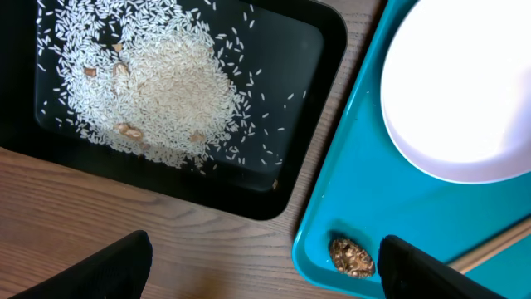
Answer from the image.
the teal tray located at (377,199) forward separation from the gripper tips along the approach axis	15.9 centimetres.
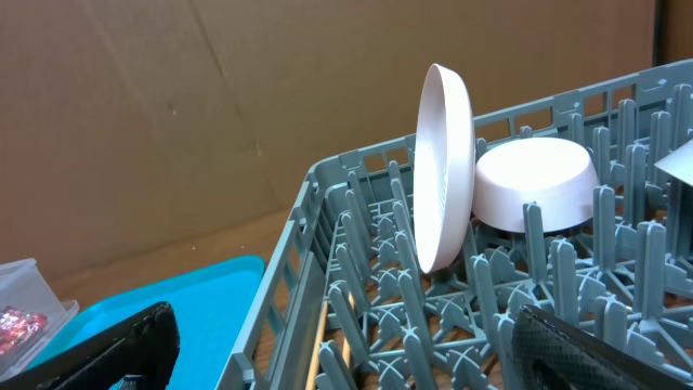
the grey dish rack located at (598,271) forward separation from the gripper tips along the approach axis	16.9 centimetres.
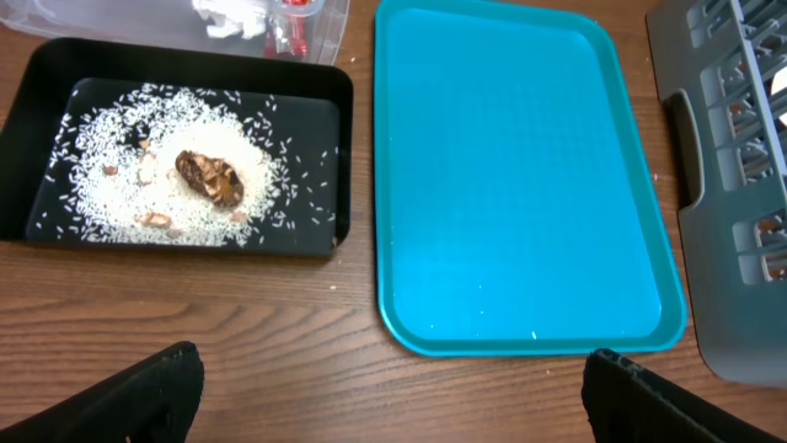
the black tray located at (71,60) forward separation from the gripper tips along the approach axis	30.8 centimetres.
